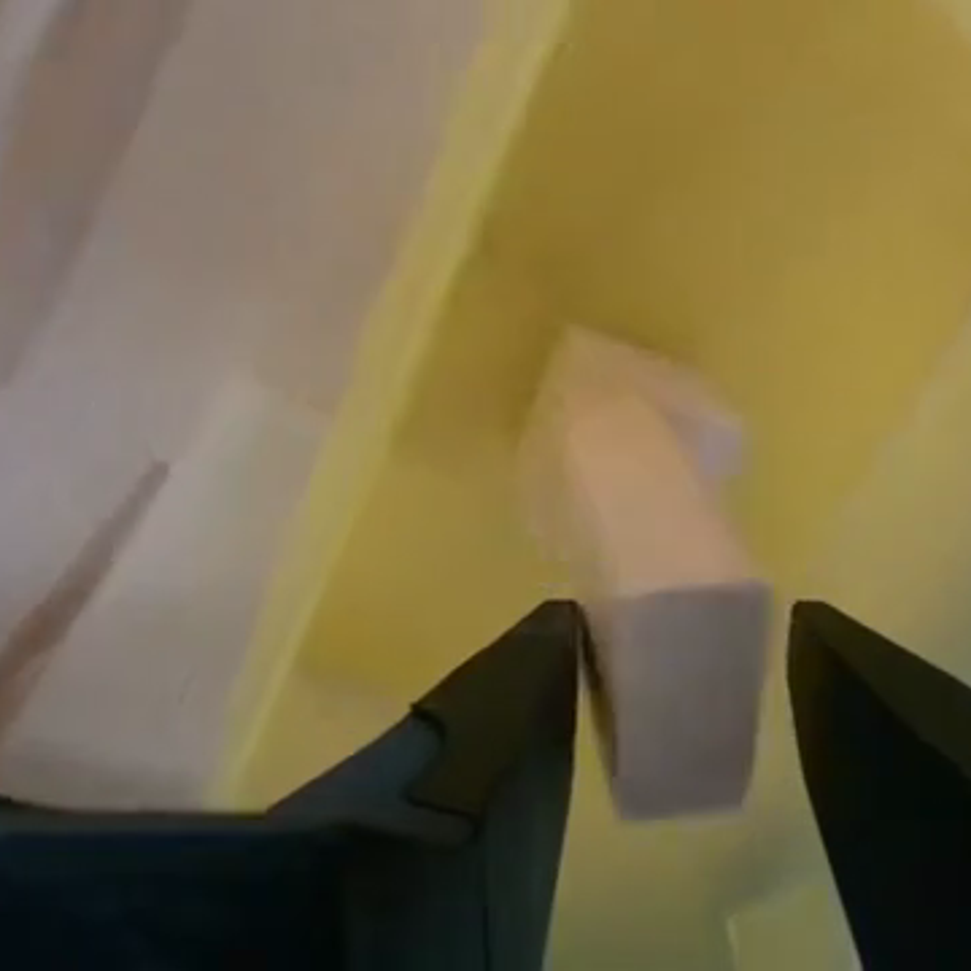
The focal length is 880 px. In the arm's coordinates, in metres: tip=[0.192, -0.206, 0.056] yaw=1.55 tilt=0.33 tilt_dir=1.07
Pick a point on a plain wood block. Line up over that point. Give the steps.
Plain wood block: at (654, 608)
Spot straight below the gripper: (559, 418)
Gap right in the image ≈ -0.010 m (as if seen from straight overhead; perspective puts the point's pixel right of the landing spot)
Gap up in the image ≈ 0.015 m (as if seen from straight overhead; perspective puts the point's pixel below the landing spot)
Image right, in the arm's axes = (cos(yaw), sin(yaw)) = (cos(1.55), sin(1.55)) = (0.021, 1.000)
Image up, in the arm's axes = (-sin(yaw), cos(yaw)) = (-1.000, 0.021)
Move = gap right × image right + gap up × image up = -0.010 × (0.021, 1.000) + 0.015 × (-1.000, 0.021) = (-0.015, -0.010) m
Goal = tip + move = (0.192, -0.206) + (-0.015, -0.010) = (0.177, -0.216) m
Length of the move = √((-0.015)² + (-0.010)²) = 0.018 m
Lined up to begin with (within 0.02 m)? 0.018 < 0.02, so yes
